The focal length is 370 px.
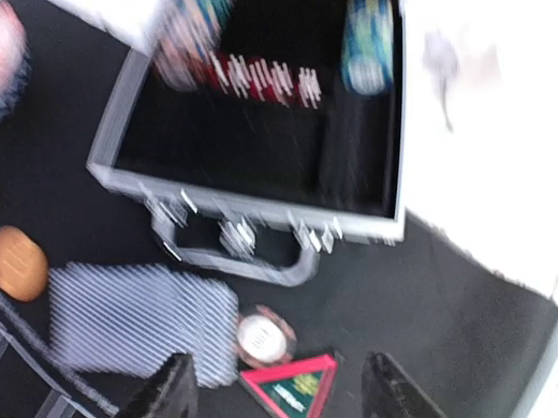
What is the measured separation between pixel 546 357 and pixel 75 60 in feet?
1.579

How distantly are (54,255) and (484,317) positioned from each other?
12.55 inches

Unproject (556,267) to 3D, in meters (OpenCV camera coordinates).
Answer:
(0.240, 0.055, 0.253)

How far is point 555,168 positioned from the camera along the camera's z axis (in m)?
0.276

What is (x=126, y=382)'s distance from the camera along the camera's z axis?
217mm

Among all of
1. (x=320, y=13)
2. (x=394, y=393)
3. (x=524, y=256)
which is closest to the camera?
(x=394, y=393)

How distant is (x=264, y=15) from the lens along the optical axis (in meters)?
0.284

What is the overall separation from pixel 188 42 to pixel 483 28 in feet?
0.982

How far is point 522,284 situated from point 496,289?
0.023 meters

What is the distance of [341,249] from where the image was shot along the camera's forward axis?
0.247 metres

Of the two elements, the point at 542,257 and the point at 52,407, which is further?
the point at 542,257

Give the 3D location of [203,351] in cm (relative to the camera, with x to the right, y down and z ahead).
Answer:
(-4.4, 8.4, 20.1)

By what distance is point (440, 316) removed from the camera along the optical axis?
0.238m

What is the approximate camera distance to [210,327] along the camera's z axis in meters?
0.206

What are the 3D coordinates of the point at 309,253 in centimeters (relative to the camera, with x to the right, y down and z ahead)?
(1.9, 2.8, 22.6)

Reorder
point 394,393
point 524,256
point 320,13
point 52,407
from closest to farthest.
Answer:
point 394,393
point 52,407
point 524,256
point 320,13

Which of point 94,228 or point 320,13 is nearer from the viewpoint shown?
point 94,228

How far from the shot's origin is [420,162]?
0.268m

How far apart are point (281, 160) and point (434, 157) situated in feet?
0.400

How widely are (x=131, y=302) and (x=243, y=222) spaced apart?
0.280 ft

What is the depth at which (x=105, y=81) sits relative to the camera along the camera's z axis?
0.882ft

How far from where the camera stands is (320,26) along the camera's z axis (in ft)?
0.929

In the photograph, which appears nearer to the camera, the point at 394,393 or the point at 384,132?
the point at 394,393
